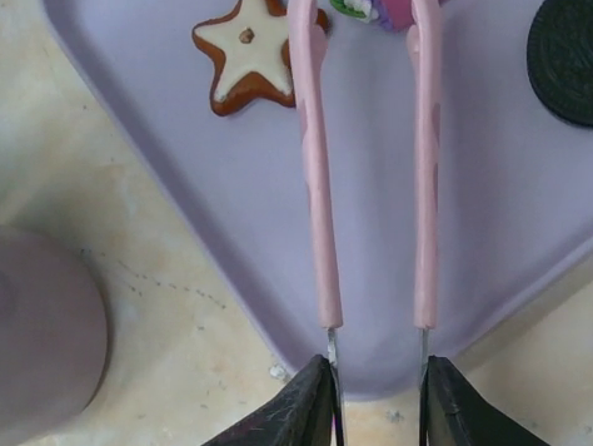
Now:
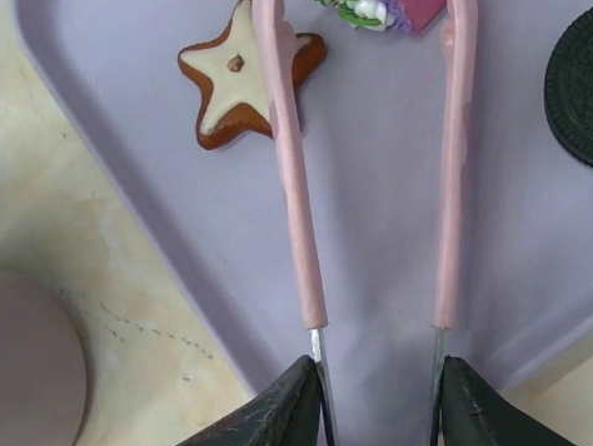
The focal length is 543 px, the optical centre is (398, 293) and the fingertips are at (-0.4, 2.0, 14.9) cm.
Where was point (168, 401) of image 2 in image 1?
[183, 349]
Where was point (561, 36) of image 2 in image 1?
[541, 5]
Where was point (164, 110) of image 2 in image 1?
[179, 82]
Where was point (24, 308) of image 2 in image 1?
[51, 263]
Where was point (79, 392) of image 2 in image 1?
[100, 344]
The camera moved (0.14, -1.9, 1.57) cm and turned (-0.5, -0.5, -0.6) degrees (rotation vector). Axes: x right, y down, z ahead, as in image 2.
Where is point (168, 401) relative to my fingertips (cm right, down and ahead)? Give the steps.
Same point in image 1: (183, 349)
Lens distortion: small
Without the rotation = (183, 349) rotated by (0.5, 0.5, 0.6) degrees = (188, 342)
Parallax in y = 342 - 401 = -59 px
Pixels from centre = 342 - 293 = 49 px
Depth = (focal length * move down - pixels from centre * move ahead) / parallax = (543 * (-1.9) - 49 * 1.57) / (-59) = (-1031.7 - 76.93) / (-59) = -1108.63 / (-59) = 18.8 cm
Right of the camera = (x - centre x) * depth / focal length = (168 - 398) * 18.8 / 543 = -8.0 cm
Down from the camera = (y - centre y) * depth / focal length = (401 - 293) * 18.8 / 543 = 3.7 cm
Offset = (right, down, depth) - fingertips = (-8.0, 3.7, 18.8) - (-0.4, 2.0, 14.9) = (-7.6, 1.7, 3.9) cm
Between the fingers? no
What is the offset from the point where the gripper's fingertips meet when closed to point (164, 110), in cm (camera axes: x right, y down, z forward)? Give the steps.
Same point in image 1: (179, 82)
Lens distortion: small
Without the rotation = (179, 82) rotated by (0.5, 0.5, 0.6) degrees = (186, 75)
Parallax in y = 75 - 110 = -35 px
Pixels from centre = 75 - 293 = -218 px
Depth = (focal length * move down - pixels from centre * move ahead) / parallax = (543 * (-1.9) - (-218) * 1.57) / (-35) = (-1031.7 - (-342.26)) / (-35) = -689.44 / (-35) = 19.7 cm
Right of the camera = (x - centre x) * depth / focal length = (164 - 398) * 19.7 / 543 = -8.5 cm
Down from the camera = (y - centre y) * depth / focal length = (110 - 293) * 19.7 / 543 = -6.6 cm
Offset = (right, down, depth) - fingertips = (-8.5, -6.6, 19.7) - (-0.4, 2.0, 14.9) = (-8.1, -8.6, 4.8) cm
Between the fingers? no
